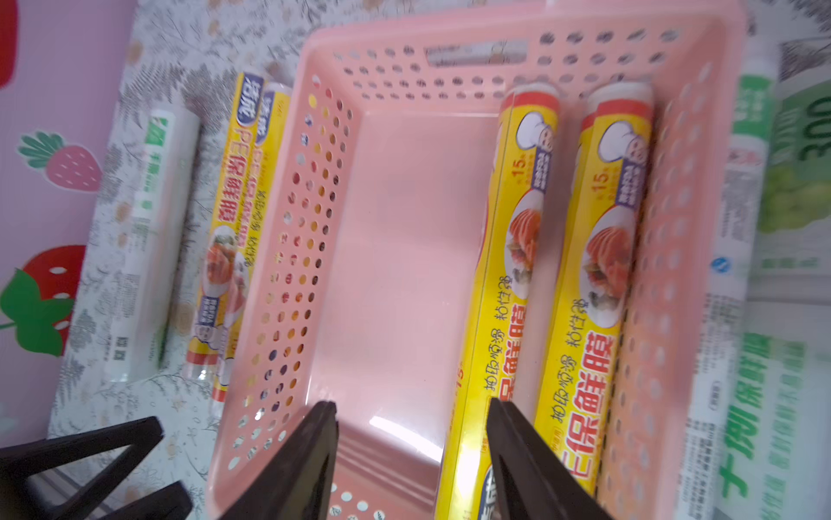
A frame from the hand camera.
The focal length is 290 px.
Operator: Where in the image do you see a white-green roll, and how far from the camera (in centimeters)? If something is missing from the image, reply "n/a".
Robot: (144, 247), 33 cm
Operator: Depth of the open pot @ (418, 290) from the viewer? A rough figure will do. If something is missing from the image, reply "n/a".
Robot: n/a
